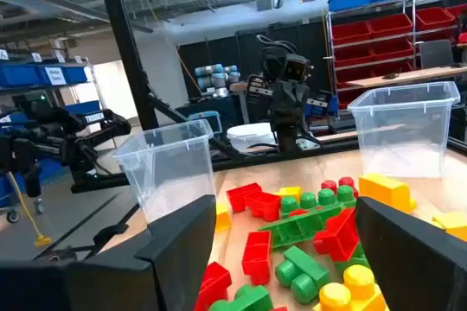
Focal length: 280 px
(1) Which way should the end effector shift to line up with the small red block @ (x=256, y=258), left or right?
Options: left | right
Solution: left
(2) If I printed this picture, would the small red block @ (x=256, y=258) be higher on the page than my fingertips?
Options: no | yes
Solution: no
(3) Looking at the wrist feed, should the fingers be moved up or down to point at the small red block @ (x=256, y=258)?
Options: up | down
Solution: down
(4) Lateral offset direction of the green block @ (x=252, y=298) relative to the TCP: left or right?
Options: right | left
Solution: left
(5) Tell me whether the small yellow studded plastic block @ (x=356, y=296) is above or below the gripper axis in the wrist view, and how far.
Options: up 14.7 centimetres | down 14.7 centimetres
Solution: down 14.7 centimetres
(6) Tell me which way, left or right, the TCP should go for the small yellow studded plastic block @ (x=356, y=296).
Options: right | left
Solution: right
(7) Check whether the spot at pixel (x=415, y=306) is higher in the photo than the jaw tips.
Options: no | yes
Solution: no
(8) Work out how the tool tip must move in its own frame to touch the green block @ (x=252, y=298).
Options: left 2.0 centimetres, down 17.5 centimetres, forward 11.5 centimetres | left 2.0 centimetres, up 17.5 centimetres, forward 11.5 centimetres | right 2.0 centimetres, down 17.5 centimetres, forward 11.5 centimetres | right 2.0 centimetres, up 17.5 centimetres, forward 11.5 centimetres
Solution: left 2.0 centimetres, down 17.5 centimetres, forward 11.5 centimetres
